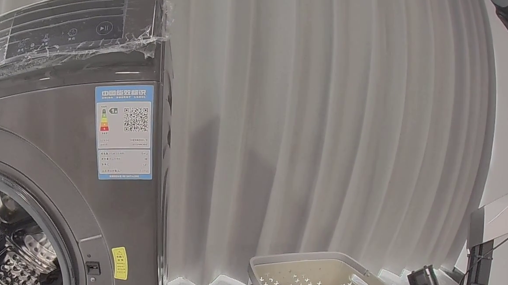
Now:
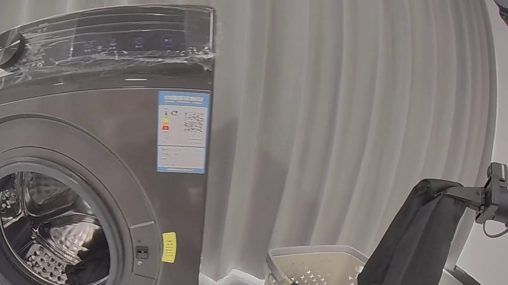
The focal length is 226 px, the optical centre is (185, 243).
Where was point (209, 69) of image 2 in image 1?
[151, 55]
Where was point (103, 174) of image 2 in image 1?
[45, 184]
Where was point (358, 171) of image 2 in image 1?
[351, 171]
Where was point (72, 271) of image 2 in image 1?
[44, 280]
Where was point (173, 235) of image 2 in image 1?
[122, 250]
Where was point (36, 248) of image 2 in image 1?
[10, 256]
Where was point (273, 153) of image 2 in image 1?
[259, 153]
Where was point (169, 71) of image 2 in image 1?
[107, 63]
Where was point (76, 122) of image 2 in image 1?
[14, 129]
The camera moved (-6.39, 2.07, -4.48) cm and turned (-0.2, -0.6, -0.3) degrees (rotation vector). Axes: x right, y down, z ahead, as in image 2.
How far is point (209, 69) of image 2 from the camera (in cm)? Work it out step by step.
Match in image 1: (151, 55)
Lens distortion: too large to triangulate
Estimated depth ≈ 24.4 cm
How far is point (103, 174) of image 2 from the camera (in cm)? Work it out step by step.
Match in image 1: (45, 184)
Lens distortion: too large to triangulate
Estimated depth ≈ 31.9 cm
